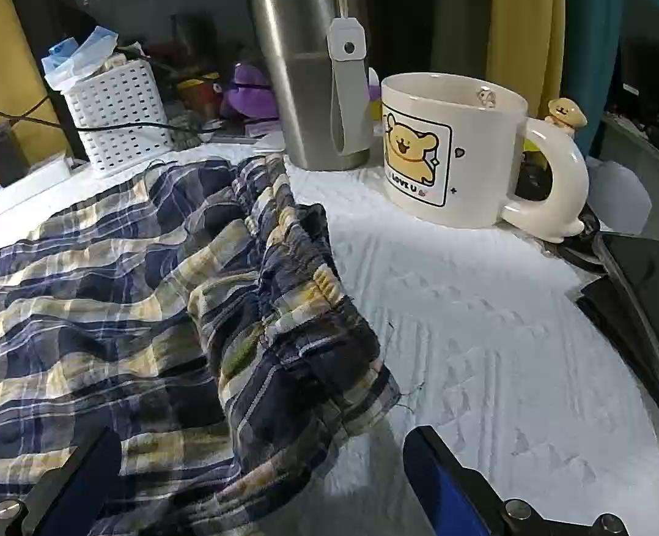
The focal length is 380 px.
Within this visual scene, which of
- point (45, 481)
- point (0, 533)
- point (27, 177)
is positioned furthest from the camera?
point (27, 177)

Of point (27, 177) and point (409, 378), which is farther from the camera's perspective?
point (27, 177)

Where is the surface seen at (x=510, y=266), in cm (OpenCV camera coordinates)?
(10.8, -0.4, 20.7)

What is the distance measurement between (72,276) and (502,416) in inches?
8.56

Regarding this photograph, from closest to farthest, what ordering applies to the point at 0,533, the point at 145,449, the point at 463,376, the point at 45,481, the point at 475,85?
the point at 0,533
the point at 45,481
the point at 145,449
the point at 463,376
the point at 475,85

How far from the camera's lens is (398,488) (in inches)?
4.57

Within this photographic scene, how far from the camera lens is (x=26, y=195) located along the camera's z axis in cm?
35.7

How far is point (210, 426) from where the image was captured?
118mm

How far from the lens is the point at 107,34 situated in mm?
268

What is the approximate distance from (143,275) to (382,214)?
156 mm

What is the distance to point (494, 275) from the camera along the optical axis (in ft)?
0.661

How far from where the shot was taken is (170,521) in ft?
0.268

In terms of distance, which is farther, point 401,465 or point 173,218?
point 173,218

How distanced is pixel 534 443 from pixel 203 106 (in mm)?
474

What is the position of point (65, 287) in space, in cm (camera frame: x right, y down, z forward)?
(-13.5, 0.6, 16.1)

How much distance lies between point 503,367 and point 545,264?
0.091m

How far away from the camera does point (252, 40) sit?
0.403m

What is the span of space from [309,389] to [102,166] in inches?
14.78

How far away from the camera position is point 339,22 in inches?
8.43

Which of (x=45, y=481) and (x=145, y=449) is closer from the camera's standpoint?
(x=45, y=481)

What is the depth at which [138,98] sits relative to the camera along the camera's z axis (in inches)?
13.05

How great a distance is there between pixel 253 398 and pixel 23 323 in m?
0.144

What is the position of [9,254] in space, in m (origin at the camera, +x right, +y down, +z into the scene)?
(-0.207, -0.018, 0.183)
